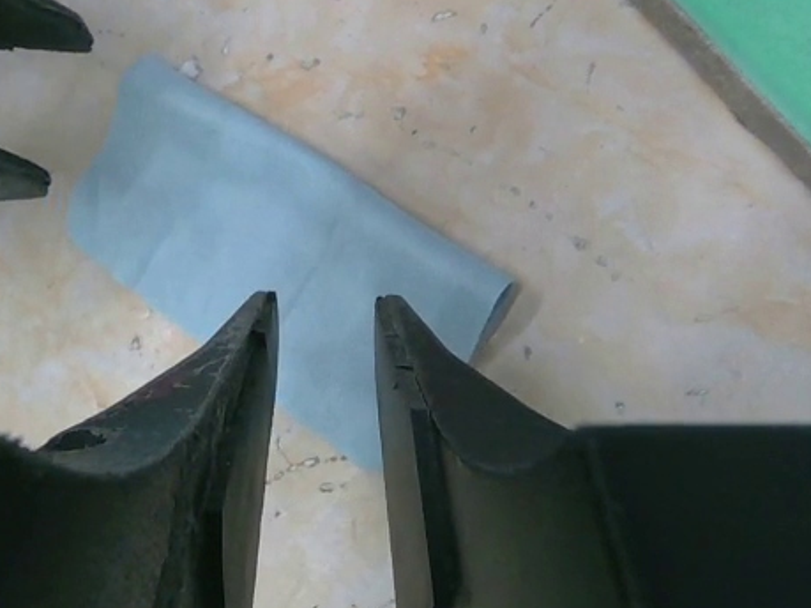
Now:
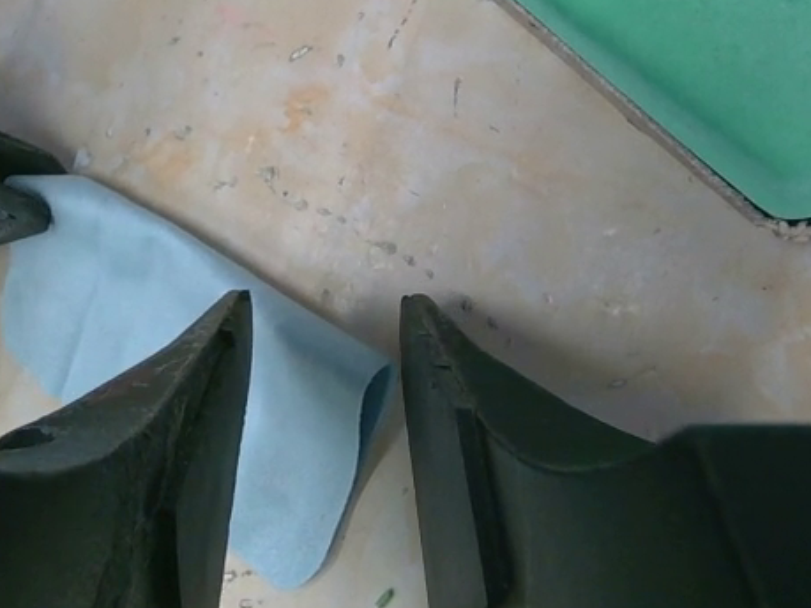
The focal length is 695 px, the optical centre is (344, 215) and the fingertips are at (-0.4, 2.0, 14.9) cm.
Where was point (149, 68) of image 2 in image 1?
[278, 0]
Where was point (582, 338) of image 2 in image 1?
[677, 281]
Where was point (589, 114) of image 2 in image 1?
[704, 108]
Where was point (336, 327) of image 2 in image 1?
[459, 248]
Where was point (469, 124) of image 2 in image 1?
[599, 100]
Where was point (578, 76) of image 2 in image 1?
[700, 79]
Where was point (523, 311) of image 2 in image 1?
[629, 255]
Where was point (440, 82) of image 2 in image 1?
[577, 63]
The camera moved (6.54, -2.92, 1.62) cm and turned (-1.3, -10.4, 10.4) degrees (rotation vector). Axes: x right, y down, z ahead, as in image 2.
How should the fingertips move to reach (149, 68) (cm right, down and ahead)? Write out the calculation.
In image 1: (278, 0)
Lens distortion: small
With the camera's turn undone = (278, 0) rotated by (1.3, 10.4, -10.4) degrees = (364, -12)
Shift in x = 364 - 149 = 215 px
Pixels from centre = 364 - 344 = 20 px
Depth = (focal length * move right - pixels from centre * move ahead) / shift = (695 * 6.54 - 20 * 1.62) / 215 = (4545.3 - 32.4) / 215 = 4512.9 / 215 = 21.0 cm
Right of the camera = (x - centre x) * depth / focal length = (149 - 344) * 21.0 / 695 = -5.9 cm
Down from the camera = (y - centre y) * depth / focal length = (68 - 215) * 21.0 / 695 = -4.4 cm
Offset = (right, down, depth) - fingertips = (-5.9, -4.4, 21.0) - (-0.4, 2.0, 14.9) = (-5.5, -6.4, 6.1) cm
Between the fingers? no
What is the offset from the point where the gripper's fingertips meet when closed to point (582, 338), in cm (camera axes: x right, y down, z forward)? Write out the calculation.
In image 1: (677, 281)
Lens distortion: small
With the camera's turn undone = (677, 281) rotated by (1.3, 10.4, -10.4) degrees = (854, 191)
Shift in x = 854 - 582 = 272 px
Pixels from centre = 854 - 344 = 510 px
Depth = (focal length * move right - pixels from centre * move ahead) / shift = (695 * 6.54 - 510 * 1.62) / 272 = (4545.3 - 826.2) / 272 = 3719.1 / 272 = 13.7 cm
Right of the camera = (x - centre x) * depth / focal length = (582 - 344) * 13.7 / 695 = 4.7 cm
Down from the camera = (y - centre y) * depth / focal length = (338 - 215) * 13.7 / 695 = 2.4 cm
Offset = (right, down, depth) - fingertips = (4.7, 2.4, 13.7) - (-0.4, 2.0, 14.9) = (5.1, 0.4, -1.2) cm
Between the fingers? no
